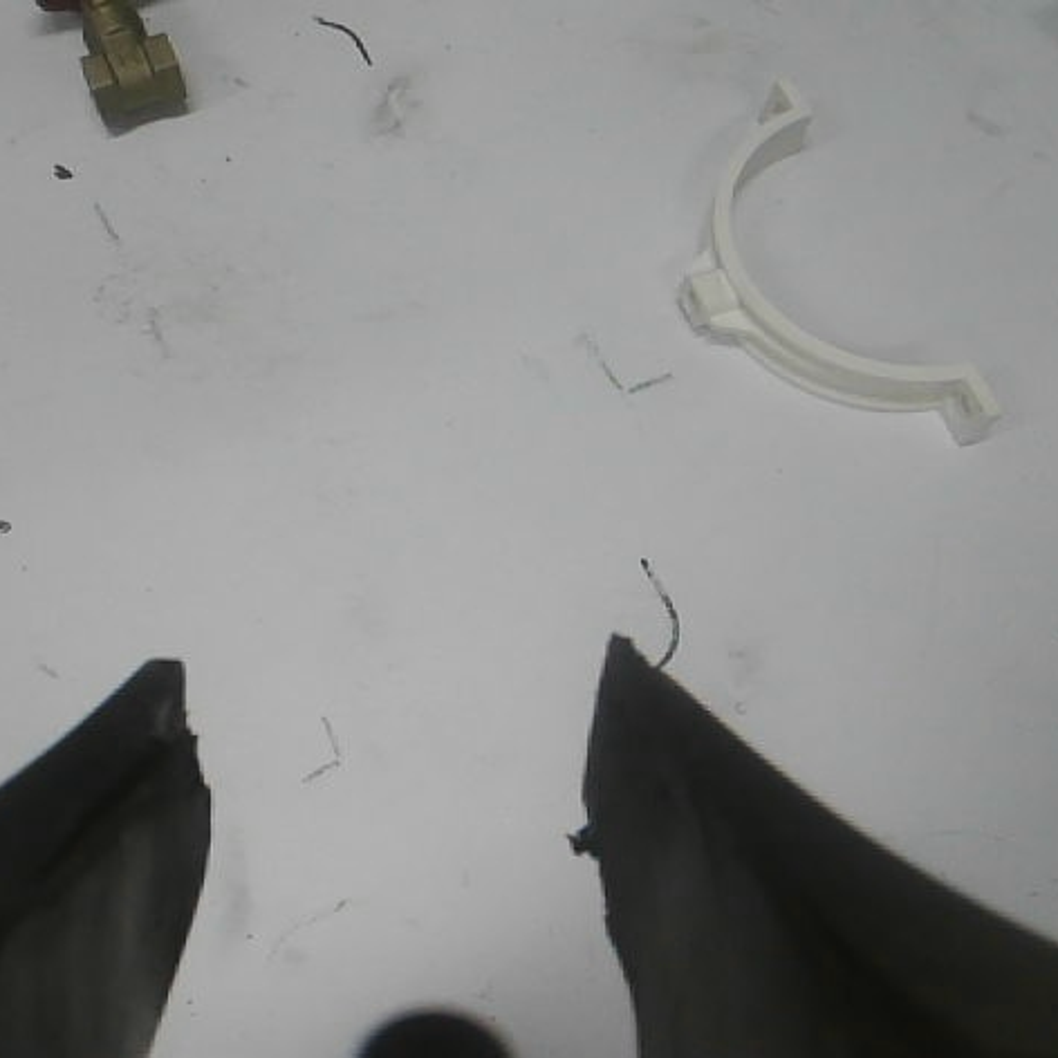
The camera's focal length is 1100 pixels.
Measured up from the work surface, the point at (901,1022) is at 0.252 meters.
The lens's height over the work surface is 0.322 meters.
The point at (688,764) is 0.224 meters above the work surface.
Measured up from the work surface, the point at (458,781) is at 0.000 meters.
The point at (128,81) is 0.019 meters above the work surface.
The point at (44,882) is 0.240 meters above the work surface.
